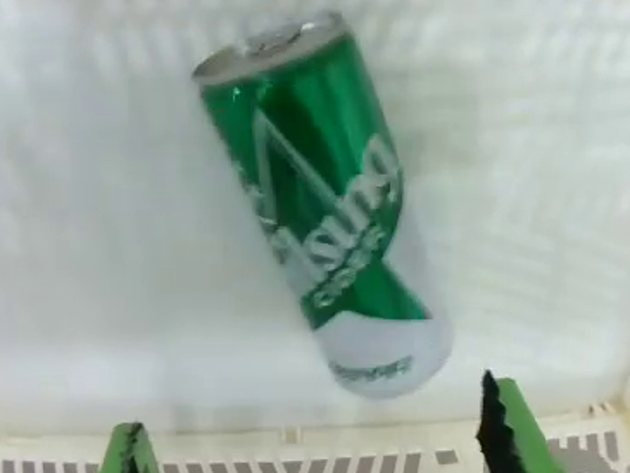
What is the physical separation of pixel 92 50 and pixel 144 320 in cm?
11.7

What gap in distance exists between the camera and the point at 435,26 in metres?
0.212

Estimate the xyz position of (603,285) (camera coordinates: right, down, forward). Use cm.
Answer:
(13.4, 2.2, 27.1)

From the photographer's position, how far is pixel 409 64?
0.219 metres

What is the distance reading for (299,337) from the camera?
0.891 ft

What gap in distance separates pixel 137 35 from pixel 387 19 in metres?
0.088

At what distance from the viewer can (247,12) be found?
8.12 inches

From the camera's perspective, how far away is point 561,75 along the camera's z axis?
223mm

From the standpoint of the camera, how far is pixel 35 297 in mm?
254

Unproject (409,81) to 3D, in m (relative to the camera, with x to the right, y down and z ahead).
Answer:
(0.035, -0.056, 0.222)

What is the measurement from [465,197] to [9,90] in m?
0.182

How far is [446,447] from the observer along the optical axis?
291 millimetres

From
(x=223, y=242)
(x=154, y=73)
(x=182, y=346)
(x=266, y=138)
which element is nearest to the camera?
(x=266, y=138)

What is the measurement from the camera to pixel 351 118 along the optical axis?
0.637ft

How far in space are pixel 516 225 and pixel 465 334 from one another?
0.057 metres

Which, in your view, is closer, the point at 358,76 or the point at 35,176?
the point at 358,76

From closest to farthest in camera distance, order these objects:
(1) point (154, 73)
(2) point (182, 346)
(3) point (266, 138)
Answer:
(3) point (266, 138), (1) point (154, 73), (2) point (182, 346)

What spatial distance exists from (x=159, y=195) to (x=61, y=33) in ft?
0.238

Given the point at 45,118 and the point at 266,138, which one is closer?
the point at 266,138

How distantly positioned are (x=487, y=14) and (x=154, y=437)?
0.244 meters

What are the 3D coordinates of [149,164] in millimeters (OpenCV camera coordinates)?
(-62, -27, 230)

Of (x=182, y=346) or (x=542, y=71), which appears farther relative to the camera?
(x=182, y=346)

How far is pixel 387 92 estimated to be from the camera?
223mm
